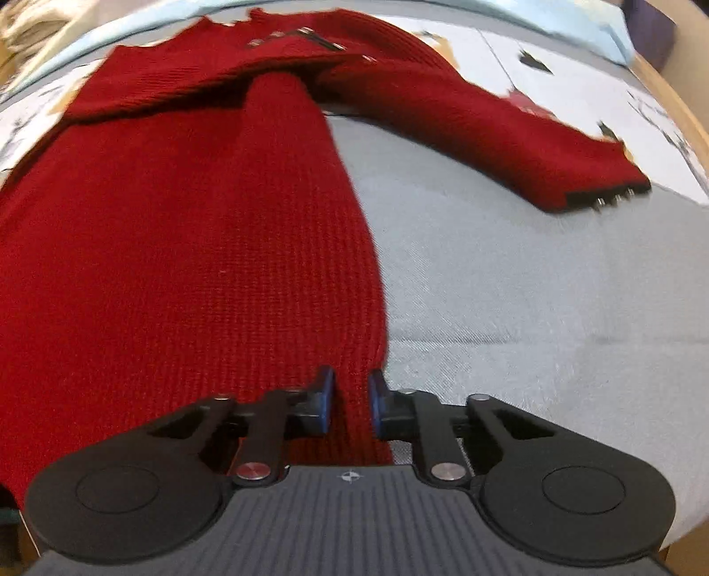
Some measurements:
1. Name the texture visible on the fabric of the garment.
Fine ribbed knit
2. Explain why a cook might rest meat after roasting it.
Resting lets the meat hold on to more of its juices when it is cut.
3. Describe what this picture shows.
A dark red, long-sleeved knit garment is spread out on a grey surface, with a black robotic gripper at the bottom of the view.
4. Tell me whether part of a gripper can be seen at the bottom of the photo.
Yes, a black gripper is visible along the bottom edge.
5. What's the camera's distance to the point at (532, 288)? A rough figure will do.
20 centimetres
